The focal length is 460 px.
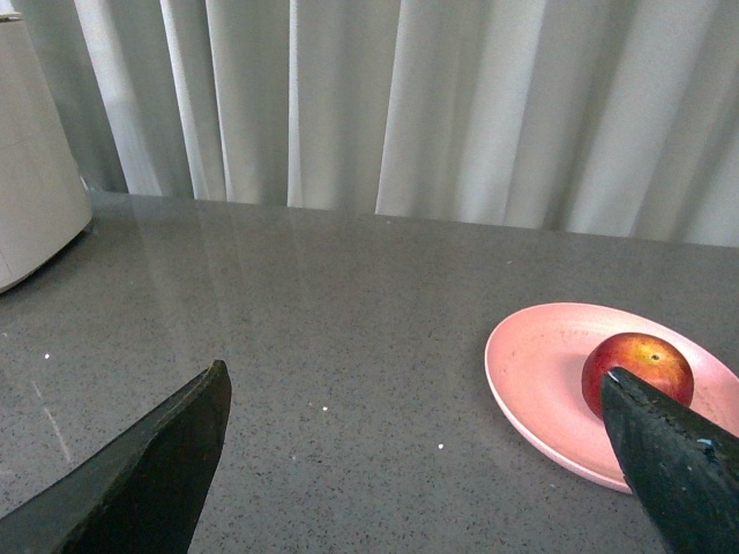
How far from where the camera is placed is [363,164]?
2.445 feet

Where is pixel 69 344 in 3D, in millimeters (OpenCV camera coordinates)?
(-314, 64, 480)

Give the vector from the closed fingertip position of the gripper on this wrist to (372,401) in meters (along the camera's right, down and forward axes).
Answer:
(-0.006, 0.084, 0.312)

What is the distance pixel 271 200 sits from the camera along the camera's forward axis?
0.814 meters

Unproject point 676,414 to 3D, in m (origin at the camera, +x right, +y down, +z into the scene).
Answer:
(0.054, 0.023, 0.080)

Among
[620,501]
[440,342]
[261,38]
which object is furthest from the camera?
[261,38]

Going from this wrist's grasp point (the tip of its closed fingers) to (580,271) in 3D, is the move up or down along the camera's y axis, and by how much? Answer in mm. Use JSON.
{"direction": "up", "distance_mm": 38}

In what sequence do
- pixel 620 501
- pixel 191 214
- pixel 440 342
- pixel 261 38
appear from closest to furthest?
pixel 620 501, pixel 440 342, pixel 261 38, pixel 191 214

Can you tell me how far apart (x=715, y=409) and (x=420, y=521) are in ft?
0.948

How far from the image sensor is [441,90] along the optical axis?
0.652 meters

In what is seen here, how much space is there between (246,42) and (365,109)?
7.51 inches

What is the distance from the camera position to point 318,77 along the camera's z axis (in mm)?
647

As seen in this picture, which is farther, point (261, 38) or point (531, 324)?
point (261, 38)

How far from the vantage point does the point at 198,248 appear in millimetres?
669

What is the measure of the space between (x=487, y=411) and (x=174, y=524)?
359 mm

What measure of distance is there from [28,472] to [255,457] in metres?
0.173

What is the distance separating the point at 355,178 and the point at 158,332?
0.402 m

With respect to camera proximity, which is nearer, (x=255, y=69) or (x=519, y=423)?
(x=519, y=423)

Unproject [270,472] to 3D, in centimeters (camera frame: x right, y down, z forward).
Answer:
(-7.5, 14.4, 35.0)

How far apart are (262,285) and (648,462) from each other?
1.748ft

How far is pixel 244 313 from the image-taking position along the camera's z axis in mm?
530

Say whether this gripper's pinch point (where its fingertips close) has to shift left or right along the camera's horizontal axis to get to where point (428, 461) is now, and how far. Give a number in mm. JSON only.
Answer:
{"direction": "right", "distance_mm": 38}

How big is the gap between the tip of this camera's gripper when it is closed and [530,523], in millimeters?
280

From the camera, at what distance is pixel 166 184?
823 millimetres

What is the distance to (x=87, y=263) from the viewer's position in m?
0.630

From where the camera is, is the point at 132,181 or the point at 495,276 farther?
the point at 132,181

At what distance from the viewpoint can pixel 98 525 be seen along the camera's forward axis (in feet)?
0.198
